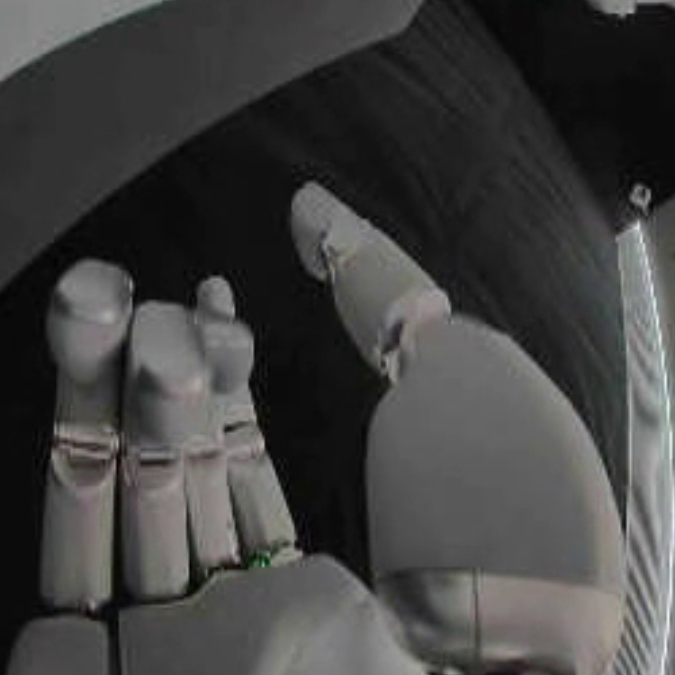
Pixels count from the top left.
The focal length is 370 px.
Question: Estimate the distance that separates the spot at (x=238, y=63) and the spot at (x=276, y=33).
A. 33 millimetres B. 56 millimetres C. 20 millimetres D. 12 millimetres
Answer: B

Question: How far into the scene is the spot at (x=163, y=33), counting from the camera?
A. 597 millimetres B. 1013 millimetres C. 352 millimetres D. 207 millimetres
Answer: D

Question: Which is closer: the spot at (x=519, y=247), the spot at (x=98, y=98)?
A. the spot at (x=519, y=247) B. the spot at (x=98, y=98)
Answer: B

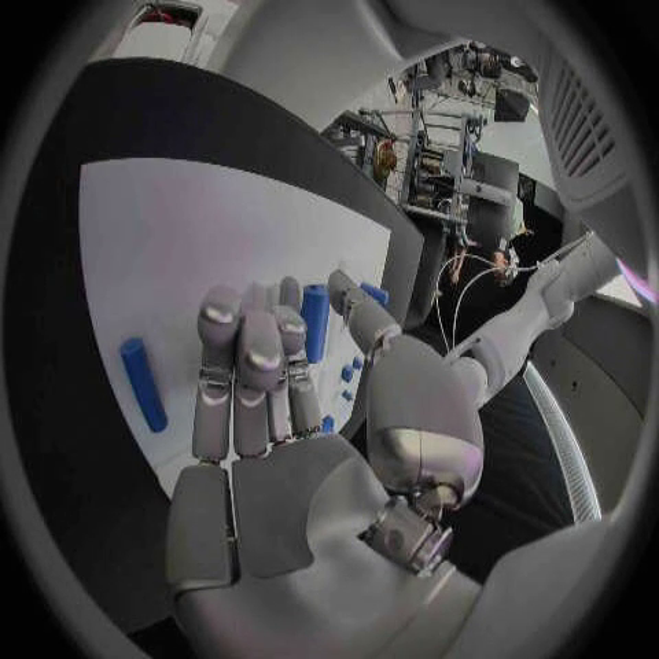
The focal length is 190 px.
Question: Estimate the distance that separates the spot at (x=275, y=142) and the spot at (x=162, y=271).
A. 106 millimetres B. 193 millimetres
Answer: A

Question: How far into the scene is the spot at (x=162, y=271), counting from the camera?
A. 42 millimetres B. 80 millimetres
Answer: B

Question: Which is closer: the spot at (x=275, y=142), the spot at (x=309, y=216)?
A. the spot at (x=275, y=142) B. the spot at (x=309, y=216)
Answer: A

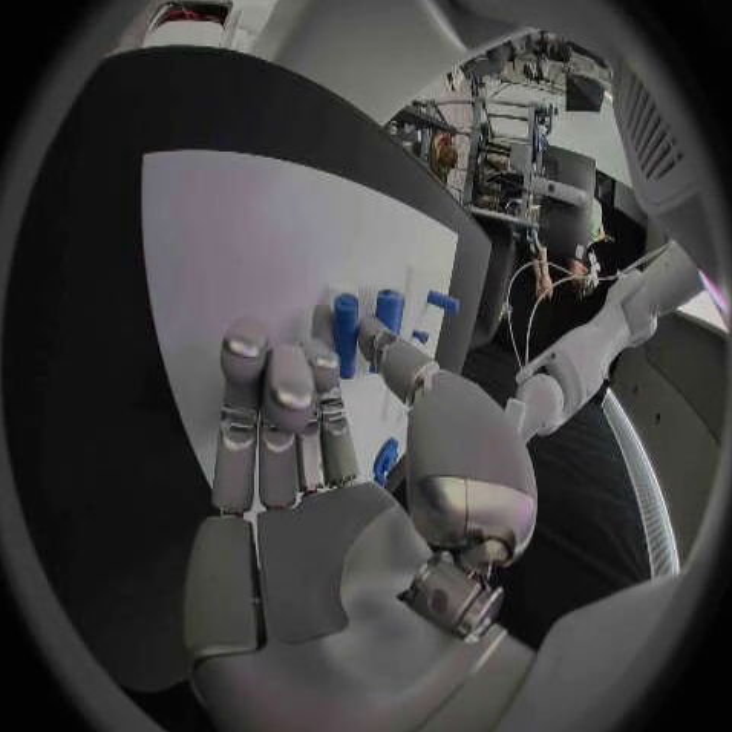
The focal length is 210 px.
Question: Estimate the distance that separates the spot at (x=303, y=167) and the spot at (x=470, y=290).
A. 239 millimetres B. 504 millimetres
Answer: B

Question: How far into the scene is the spot at (x=212, y=365), counting from the camera?
A. 159 millimetres B. 98 millimetres
Answer: B

Question: Which is closer: the spot at (x=282, y=193), the spot at (x=308, y=227)?
A. the spot at (x=308, y=227) B. the spot at (x=282, y=193)
Answer: B

